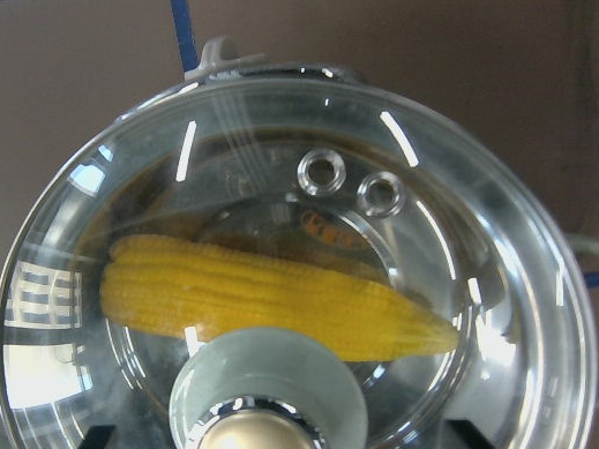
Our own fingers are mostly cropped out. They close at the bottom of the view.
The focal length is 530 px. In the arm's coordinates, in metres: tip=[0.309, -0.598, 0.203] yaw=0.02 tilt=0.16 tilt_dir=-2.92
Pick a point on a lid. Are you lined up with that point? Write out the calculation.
Lid: pixel (314, 170)
Where the gripper would land: (276, 433)
Gap right in the image ≈ 0.010 m
Gap up in the image ≈ 0.078 m
Image right, in the arm's axes = (cos(yaw), sin(yaw)) = (cos(0.02), sin(0.02)) = (1.000, 0.020)
Image up, in the arm's axes = (-sin(yaw), cos(yaw)) = (-0.020, 1.000)
Move = gap right × image right + gap up × image up = 0.010 × (1.000, 0.020) + 0.078 × (-0.020, 1.000) = (0.008, 0.078) m
New position = tip + move = (0.309, -0.598) + (0.008, 0.078) = (0.317, -0.520) m
Distance to move = √(0.008² + 0.078²) = 0.078 m
Lined up (within 0.02 m)? 0.078 ≥ 0.02, so no
